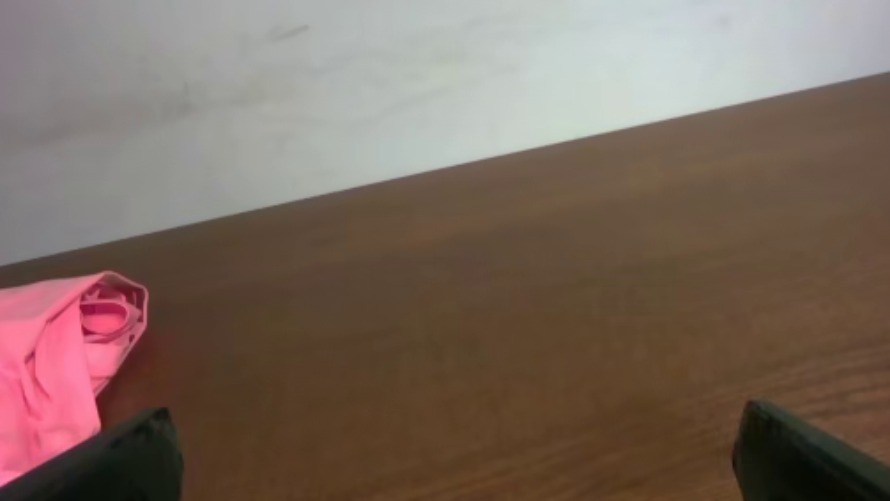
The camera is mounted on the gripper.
In the gripper's forward direction, the gap from the tips to the salmon-pink garment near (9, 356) measures 21.3 cm.
The sideways correction needed to align the end effector with the salmon-pink garment is 28.2 cm to the left.
